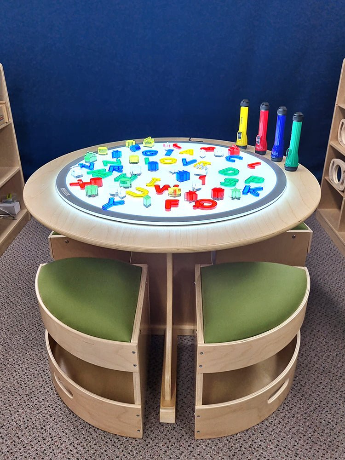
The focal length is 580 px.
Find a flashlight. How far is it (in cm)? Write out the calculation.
Location: (294, 143)
Endpoints: (290, 170), (298, 112)
Apparent size = √((298 - 290)² + (170 - 112)²) = 59 px
Real size ≈ 19.0 cm
Distance = focal length × real size / apparent size = 580 × 19.0 / 59 = 186.8 cm
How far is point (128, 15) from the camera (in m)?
2.64
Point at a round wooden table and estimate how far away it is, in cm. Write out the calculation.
Location: (170, 241)
Endpoints: (28, 209), (306, 218)
Apparent size = √((306 - 28)² + (218 - 209)²) = 278 px
Real size ≈ 77.3 cm
Distance = focal length × real size / apparent size = 580 × 77.3 / 278 = 161.3 cm
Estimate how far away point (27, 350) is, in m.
1.95
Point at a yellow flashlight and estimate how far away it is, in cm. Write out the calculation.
Location: (243, 124)
Endpoints: (241, 147), (245, 99)
Apparent size = √((245 - 241)² + (147 - 99)²) = 48 px
Real size ≈ 17.7 cm
Distance = focal length × real size / apparent size = 580 × 17.7 / 48 = 213.9 cm
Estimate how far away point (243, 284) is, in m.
1.70
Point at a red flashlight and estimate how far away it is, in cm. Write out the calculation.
Location: (262, 129)
Endpoints: (260, 154), (265, 102)
Apparent size = √((265 - 260)² + (154 - 102)²) = 52 px
Real size ≈ 18.4 cm
Distance = focal length × real size / apparent size = 580 × 18.4 / 52 = 205.2 cm
